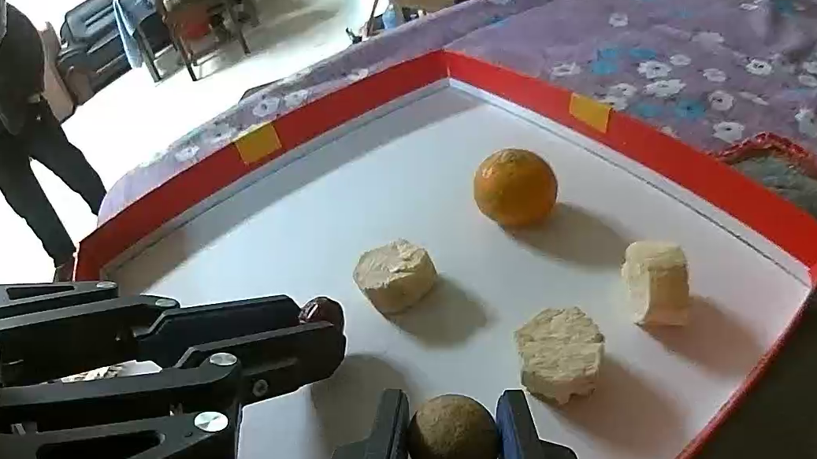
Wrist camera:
Q1. How wide does the chunk at (558, 343) measure in cm?
A1. Around 2.4 centimeters across.

Q2. Would a 6 centimeters slot accommodate the orange at (515, 183) widthwise? Reply YES or NO.
A2. YES.

Q3. please estimate depth for the orange at (515, 183)
Answer in cm.
A3. About 18.4 centimeters from the camera.

Q4. How far away from the viewer does the brown round fruit at (454, 439) sit in cm?
A4. The camera is 10.5 centimeters from the brown round fruit at (454, 439).

